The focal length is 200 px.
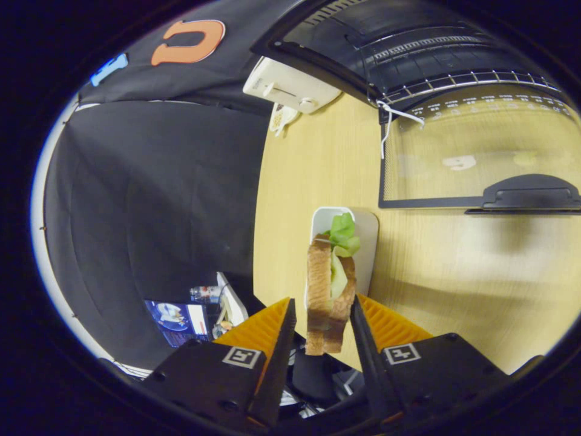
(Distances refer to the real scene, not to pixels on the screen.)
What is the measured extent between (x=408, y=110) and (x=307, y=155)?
0.684 feet

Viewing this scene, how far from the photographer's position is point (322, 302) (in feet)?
0.372

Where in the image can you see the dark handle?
(529, 195)

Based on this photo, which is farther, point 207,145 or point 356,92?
point 207,145

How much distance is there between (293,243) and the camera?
0.338 m

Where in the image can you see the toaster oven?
(413, 48)

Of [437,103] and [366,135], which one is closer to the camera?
[437,103]

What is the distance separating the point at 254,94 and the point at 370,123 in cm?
20.5

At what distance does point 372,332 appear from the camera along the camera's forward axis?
0.264 ft

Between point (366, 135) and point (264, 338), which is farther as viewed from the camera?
point (366, 135)

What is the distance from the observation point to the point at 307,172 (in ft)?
1.092

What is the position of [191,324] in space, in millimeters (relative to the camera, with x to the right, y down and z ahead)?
(-492, 553, 715)

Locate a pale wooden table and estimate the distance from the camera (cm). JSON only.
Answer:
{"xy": [304, 181], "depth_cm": 33.5}

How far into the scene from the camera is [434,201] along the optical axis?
0.127 metres

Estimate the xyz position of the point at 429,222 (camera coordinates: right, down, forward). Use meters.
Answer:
(0.130, 0.004, 0.154)

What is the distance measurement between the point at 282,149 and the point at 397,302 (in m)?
0.404

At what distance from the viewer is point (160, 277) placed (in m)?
0.849

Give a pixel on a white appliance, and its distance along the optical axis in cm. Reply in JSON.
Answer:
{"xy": [290, 86], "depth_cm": 24.5}

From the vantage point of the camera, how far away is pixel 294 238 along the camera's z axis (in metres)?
0.336

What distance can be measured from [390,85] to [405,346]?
25.2 cm

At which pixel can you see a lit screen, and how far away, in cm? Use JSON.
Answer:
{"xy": [177, 318], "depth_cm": 68.1}

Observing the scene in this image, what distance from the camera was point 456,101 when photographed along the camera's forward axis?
0.392 ft

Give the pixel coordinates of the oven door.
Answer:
(491, 158)
